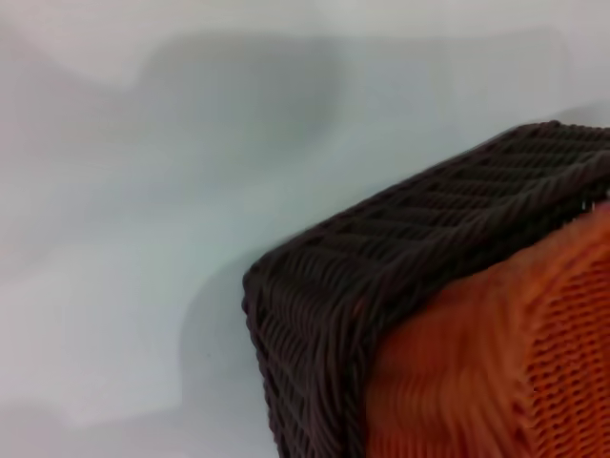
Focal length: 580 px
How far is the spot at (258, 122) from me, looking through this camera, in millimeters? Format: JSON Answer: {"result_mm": 251}
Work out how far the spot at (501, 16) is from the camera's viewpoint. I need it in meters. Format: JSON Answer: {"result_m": 0.322}
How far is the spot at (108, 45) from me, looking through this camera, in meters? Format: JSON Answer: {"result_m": 0.205}
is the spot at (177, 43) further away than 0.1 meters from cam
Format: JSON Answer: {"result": true}
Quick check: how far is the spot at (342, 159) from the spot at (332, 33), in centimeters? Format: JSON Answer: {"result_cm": 5.9}
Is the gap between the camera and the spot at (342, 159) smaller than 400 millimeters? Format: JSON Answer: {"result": true}
